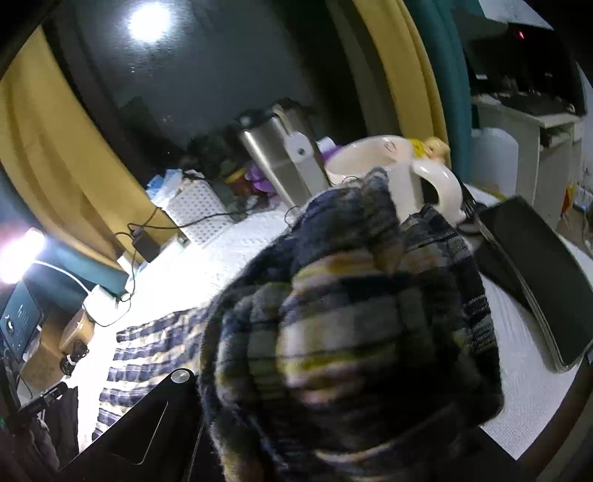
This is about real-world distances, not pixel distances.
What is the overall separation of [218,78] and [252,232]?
0.38m

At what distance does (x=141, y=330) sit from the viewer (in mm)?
301

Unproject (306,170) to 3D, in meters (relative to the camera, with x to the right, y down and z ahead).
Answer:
(0.013, -0.094, 0.247)

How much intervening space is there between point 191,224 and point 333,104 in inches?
17.86

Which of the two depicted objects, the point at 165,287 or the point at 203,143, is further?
the point at 203,143

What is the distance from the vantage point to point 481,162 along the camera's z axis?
0.53 m

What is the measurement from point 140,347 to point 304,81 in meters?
0.66

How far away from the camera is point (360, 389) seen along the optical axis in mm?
46

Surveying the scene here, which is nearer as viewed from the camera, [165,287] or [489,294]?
[489,294]

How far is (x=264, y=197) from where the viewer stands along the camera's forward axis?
0.43m

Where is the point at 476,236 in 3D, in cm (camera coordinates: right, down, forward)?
(17.1, -1.6, 16.5)

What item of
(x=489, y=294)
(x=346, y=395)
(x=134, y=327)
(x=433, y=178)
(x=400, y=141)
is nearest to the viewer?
(x=346, y=395)

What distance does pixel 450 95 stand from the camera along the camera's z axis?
0.38 metres

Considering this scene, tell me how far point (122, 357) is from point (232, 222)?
1.102 feet

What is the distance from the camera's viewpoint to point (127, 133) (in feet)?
1.13

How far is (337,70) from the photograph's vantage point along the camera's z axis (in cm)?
43.8

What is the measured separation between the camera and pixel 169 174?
328 millimetres

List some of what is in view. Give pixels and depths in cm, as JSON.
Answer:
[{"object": "white basket", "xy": [202, 211], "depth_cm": 39.8}, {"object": "steel flask", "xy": [274, 159], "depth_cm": 25.5}]
